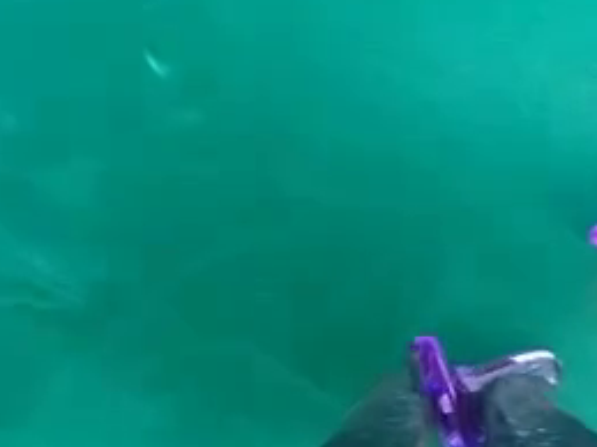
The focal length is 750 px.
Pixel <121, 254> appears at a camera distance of 93 mm.
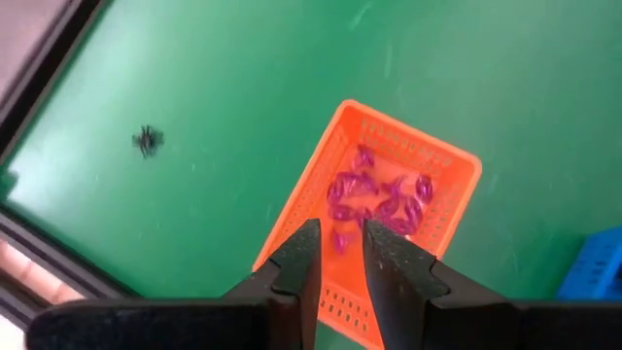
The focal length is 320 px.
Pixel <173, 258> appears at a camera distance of 296 mm.
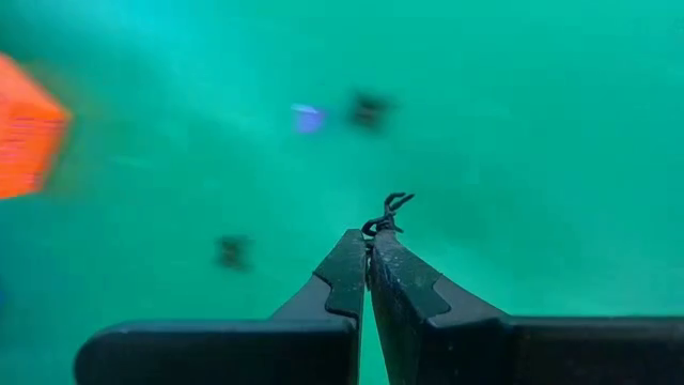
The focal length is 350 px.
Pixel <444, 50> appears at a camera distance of 209 mm.
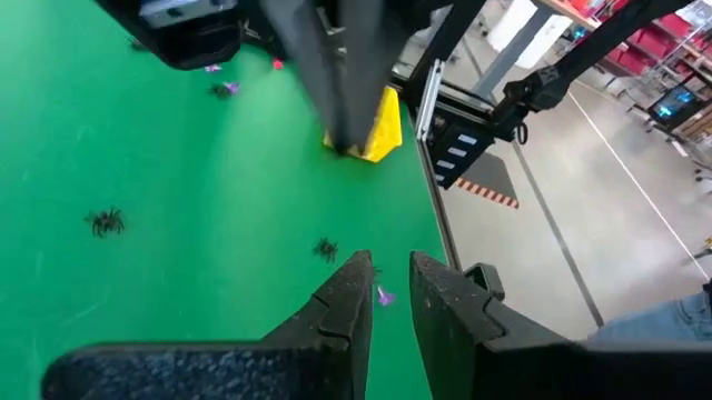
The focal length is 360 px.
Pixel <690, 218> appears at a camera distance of 3566 mm.
